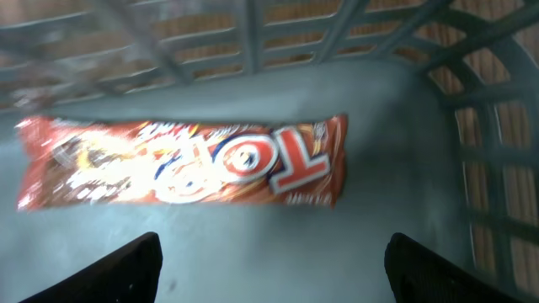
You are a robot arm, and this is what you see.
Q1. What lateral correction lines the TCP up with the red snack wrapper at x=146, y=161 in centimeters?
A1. Laterally, the red snack wrapper lies away from the gripper tips by 6.4 centimetres to the left.

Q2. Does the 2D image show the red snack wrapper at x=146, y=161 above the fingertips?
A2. Yes.

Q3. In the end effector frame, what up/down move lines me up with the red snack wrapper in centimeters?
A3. On the wrist cam picture, the red snack wrapper is away from where the fingers aim, vertically, by 0.5 centimetres up.

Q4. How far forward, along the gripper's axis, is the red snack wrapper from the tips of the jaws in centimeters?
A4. The axial distance from the jaws to the red snack wrapper is 5.6 centimetres.

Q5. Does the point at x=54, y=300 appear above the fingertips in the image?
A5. No.

